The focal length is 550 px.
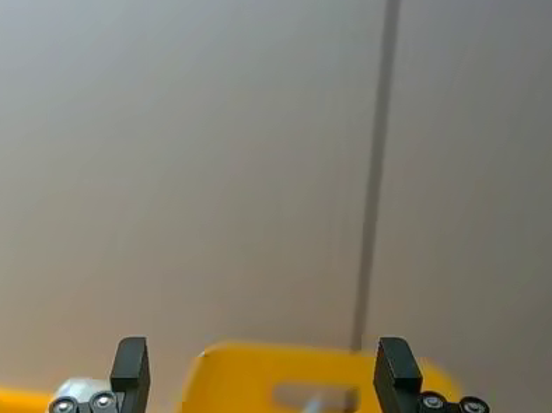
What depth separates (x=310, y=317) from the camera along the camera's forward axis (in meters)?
0.489

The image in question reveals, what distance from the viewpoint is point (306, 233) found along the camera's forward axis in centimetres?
48.0

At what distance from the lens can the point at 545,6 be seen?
17.75 inches

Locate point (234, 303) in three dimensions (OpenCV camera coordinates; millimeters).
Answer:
(-37, 87, 490)

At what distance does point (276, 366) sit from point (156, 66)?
0.278 meters

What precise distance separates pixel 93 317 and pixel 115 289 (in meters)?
0.036

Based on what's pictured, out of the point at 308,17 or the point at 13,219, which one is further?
the point at 13,219

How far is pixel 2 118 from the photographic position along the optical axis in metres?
0.478

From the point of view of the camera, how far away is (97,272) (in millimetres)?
492

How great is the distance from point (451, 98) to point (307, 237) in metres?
0.162

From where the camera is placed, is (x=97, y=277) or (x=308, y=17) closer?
(x=308, y=17)

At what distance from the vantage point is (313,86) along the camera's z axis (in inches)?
18.32

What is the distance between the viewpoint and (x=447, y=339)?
1.594 feet

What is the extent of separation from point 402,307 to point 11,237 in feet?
1.181

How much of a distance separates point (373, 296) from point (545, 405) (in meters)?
0.180

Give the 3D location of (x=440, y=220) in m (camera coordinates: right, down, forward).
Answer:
(0.137, 0.012, 0.474)

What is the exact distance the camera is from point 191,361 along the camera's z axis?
19.63 inches

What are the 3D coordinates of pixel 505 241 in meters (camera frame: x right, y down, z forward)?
(0.190, 0.030, 0.473)

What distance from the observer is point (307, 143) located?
1.545 ft

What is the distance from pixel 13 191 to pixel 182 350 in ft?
0.701
